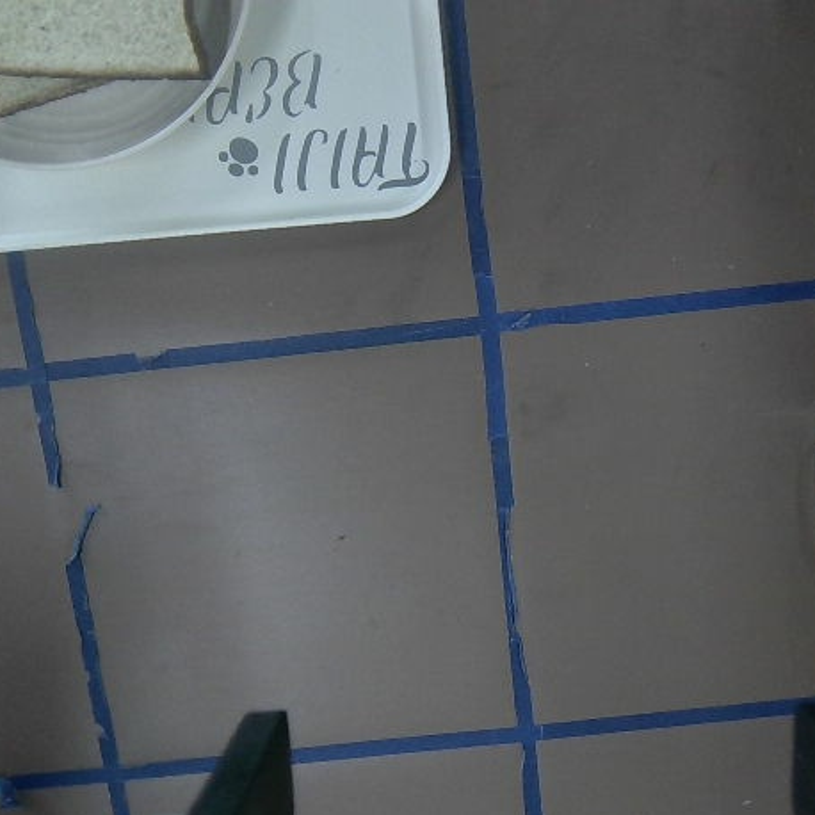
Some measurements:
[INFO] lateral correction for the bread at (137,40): left
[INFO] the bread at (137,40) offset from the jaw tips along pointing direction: 24.9 centimeters
